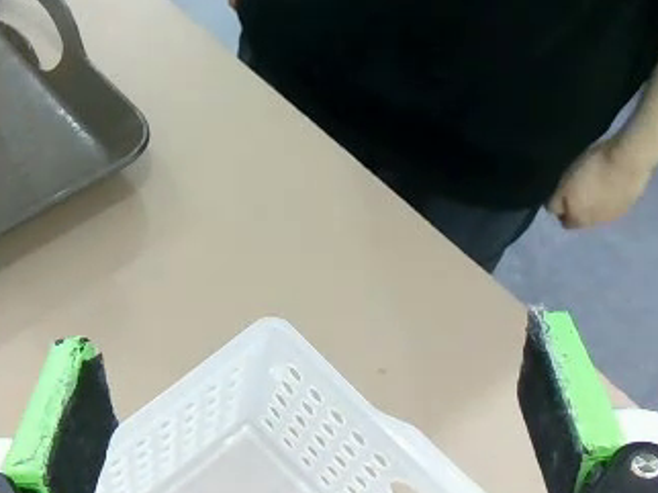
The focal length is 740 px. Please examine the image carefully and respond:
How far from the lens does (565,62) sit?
0.472 meters

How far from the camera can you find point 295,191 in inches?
16.84

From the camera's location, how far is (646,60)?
1.660ft

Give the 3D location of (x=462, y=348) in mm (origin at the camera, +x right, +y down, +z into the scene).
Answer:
(71, 55, 391)

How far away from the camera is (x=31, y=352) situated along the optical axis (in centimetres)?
33.3

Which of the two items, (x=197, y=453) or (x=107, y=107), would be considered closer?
(x=197, y=453)

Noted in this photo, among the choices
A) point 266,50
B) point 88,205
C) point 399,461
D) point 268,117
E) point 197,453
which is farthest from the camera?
point 266,50

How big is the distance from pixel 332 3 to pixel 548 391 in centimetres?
44.1

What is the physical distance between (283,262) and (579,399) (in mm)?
294

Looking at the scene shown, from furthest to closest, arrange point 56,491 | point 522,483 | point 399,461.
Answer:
1. point 522,483
2. point 399,461
3. point 56,491

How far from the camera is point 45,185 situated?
38.6cm

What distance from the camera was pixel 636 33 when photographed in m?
0.467

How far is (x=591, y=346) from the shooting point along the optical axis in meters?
1.444

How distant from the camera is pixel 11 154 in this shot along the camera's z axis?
1.282 ft

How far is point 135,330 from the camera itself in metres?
0.355

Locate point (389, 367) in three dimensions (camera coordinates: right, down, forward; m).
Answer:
(0.031, 0.062, 0.375)

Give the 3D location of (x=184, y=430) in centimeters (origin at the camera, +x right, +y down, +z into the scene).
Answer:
(-5.7, 7.5, 28.9)

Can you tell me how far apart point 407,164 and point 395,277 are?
198 mm

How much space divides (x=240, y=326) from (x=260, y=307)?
1.6 centimetres

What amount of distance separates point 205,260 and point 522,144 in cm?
26.7

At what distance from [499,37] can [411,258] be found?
0.163 m

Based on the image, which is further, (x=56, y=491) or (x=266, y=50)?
(x=266, y=50)

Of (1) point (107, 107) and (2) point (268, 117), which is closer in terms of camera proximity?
(1) point (107, 107)
